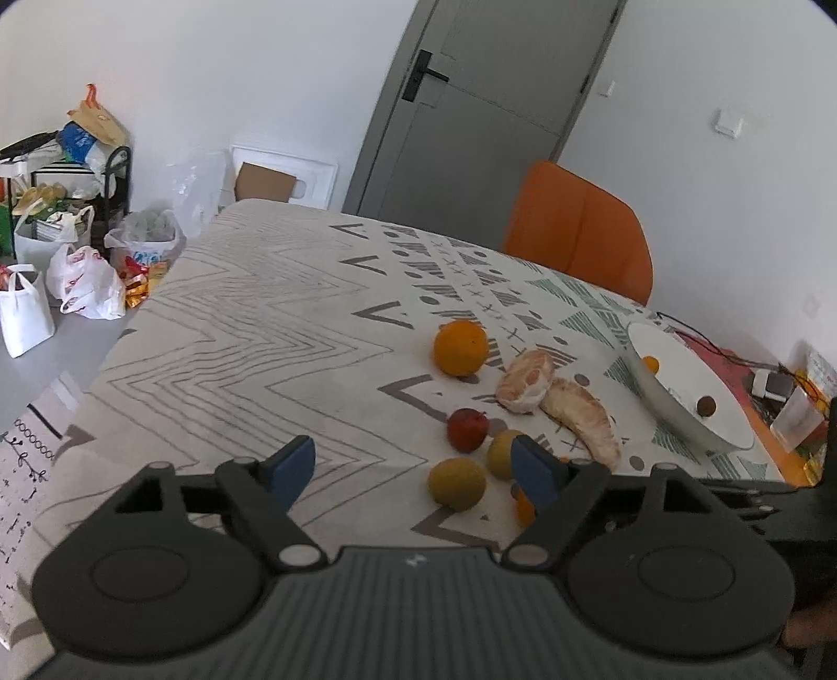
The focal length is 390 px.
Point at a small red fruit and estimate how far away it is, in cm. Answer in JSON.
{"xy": [467, 429], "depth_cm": 21.1}
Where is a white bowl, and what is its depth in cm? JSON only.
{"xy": [680, 419], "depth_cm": 29.4}
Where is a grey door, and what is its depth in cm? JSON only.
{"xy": [471, 105], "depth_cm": 141.7}
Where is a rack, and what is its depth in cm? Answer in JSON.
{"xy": [110, 185], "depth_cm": 108.3}
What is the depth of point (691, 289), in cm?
97.6
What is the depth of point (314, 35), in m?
1.10
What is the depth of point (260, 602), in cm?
4.7
